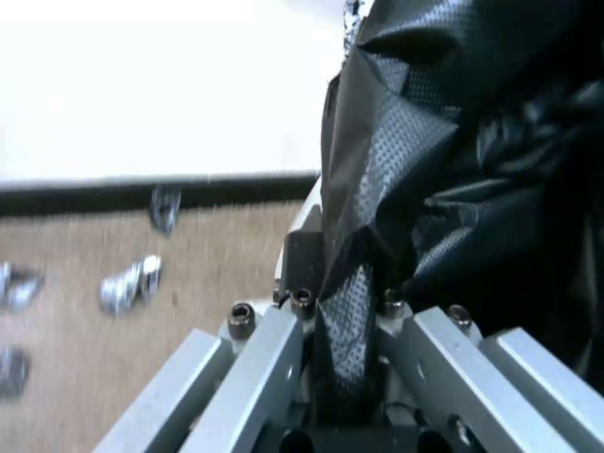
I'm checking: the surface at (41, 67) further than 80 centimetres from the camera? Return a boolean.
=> false
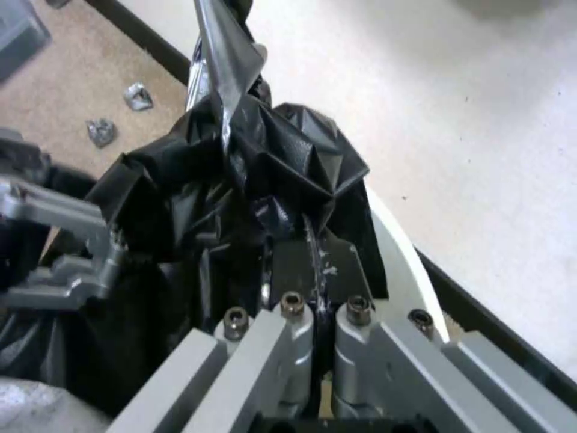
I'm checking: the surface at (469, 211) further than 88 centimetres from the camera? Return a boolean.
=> false
